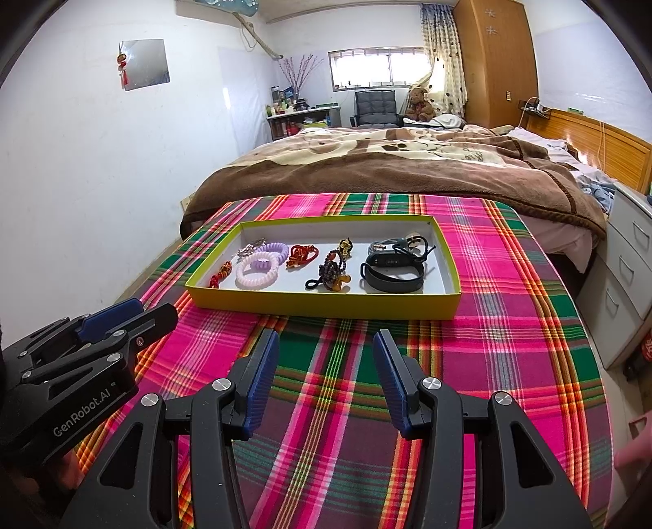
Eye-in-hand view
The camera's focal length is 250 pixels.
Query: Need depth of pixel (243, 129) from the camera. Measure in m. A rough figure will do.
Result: 2.03 m, roughly.
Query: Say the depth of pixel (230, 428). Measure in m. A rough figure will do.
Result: Estimated at 0.06 m.
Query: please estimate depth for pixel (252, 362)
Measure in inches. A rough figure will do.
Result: 3 in.
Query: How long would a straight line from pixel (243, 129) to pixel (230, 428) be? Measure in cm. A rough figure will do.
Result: That's roughly 254 cm.
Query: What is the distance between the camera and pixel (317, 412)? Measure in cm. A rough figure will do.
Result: Depth: 16 cm.
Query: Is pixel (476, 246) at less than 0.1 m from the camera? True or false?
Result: false
